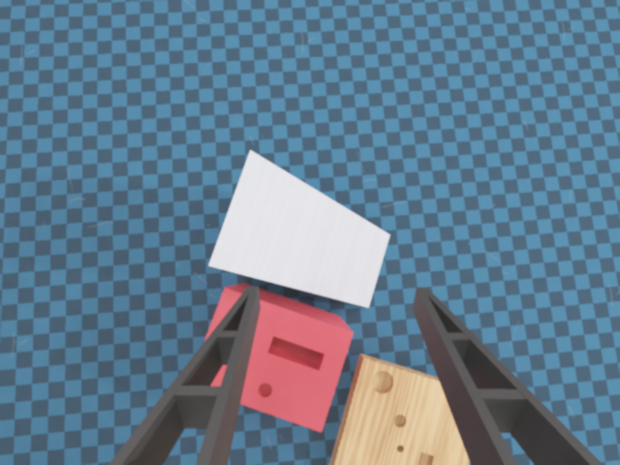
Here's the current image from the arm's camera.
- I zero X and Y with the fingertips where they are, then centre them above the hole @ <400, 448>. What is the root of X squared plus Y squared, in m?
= 0.152
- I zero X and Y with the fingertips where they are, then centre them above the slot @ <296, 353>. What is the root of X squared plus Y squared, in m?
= 0.047
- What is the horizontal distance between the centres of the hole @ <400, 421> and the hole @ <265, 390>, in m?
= 0.118
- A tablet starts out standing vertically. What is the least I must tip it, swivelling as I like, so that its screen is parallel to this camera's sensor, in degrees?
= 83
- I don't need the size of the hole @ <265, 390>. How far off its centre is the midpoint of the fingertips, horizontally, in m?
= 0.076
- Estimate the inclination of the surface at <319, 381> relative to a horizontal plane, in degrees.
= 0
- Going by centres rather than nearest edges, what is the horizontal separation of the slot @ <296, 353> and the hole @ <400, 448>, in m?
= 0.127
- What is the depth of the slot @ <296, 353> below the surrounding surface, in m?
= 0.016
